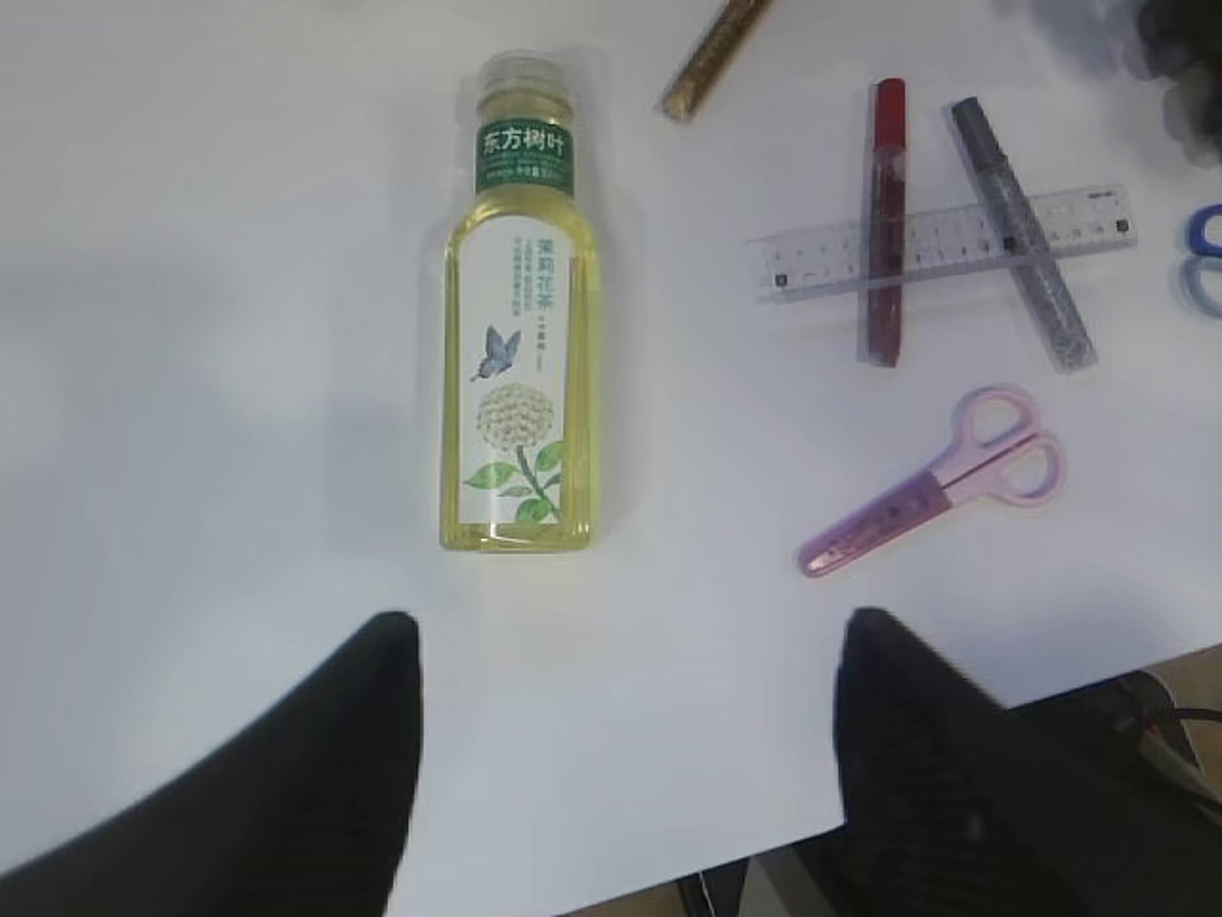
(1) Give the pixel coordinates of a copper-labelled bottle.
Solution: not found
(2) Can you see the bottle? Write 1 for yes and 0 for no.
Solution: 1
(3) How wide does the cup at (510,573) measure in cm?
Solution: no cup in view
